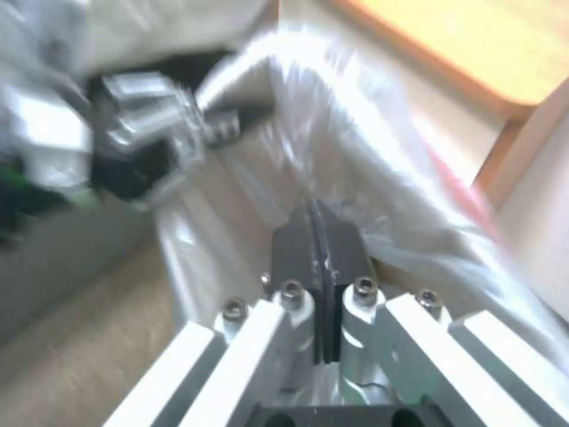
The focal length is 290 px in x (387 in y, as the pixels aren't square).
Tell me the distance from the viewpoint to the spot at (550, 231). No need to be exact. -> approximately 0.57 metres
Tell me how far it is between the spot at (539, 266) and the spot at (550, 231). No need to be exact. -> approximately 0.07 metres
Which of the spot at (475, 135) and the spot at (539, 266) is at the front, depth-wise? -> the spot at (475, 135)
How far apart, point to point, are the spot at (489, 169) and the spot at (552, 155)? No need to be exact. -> approximately 0.36 metres
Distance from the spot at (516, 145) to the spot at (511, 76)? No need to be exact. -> approximately 0.05 metres
